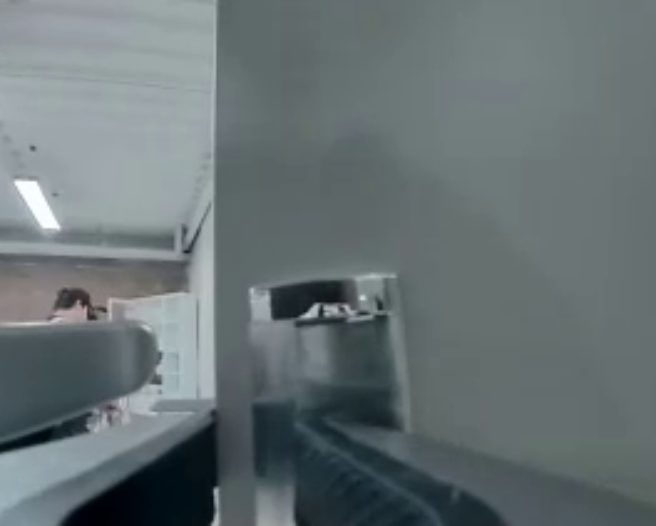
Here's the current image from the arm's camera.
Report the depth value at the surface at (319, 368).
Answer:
about 0.11m
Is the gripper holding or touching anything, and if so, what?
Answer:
No object is clearly held, and it is not plain from this view whether the gripper is touching the grey surface in front of it.
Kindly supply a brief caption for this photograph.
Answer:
A shiny metal fitting on a grey surface is seen up close, with an indoor space behind it.
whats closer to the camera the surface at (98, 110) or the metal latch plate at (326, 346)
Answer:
the metal latch plate at (326, 346)
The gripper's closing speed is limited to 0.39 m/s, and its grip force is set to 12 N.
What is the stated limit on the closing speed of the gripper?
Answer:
The closing speed is limited to 0.39 m/s.
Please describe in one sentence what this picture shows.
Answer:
A close view of a plain grey panel with a shiny metal fitting fills most of the picture, while a room with a ceiling light and a partly hidden dark-haired person is visible on the left.
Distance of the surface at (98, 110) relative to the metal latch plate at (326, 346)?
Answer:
about 2.78m
